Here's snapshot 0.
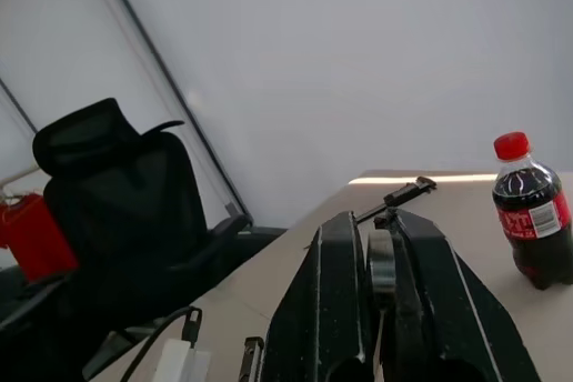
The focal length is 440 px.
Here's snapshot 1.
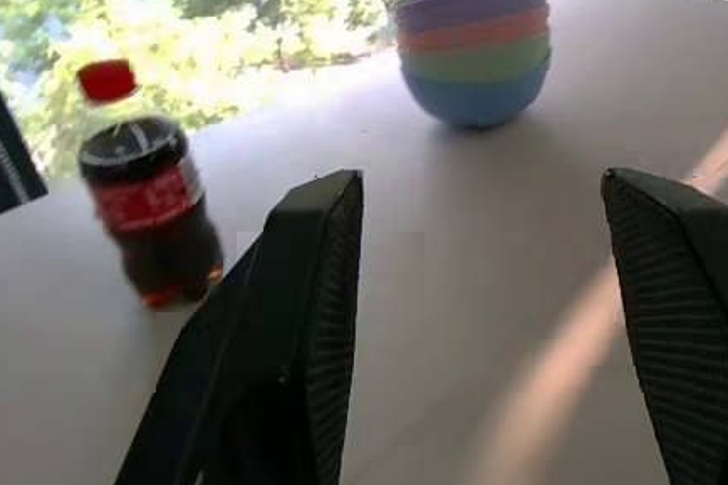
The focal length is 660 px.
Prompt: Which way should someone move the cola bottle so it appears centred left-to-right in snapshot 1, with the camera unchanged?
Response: right

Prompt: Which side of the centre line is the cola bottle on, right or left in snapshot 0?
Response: right

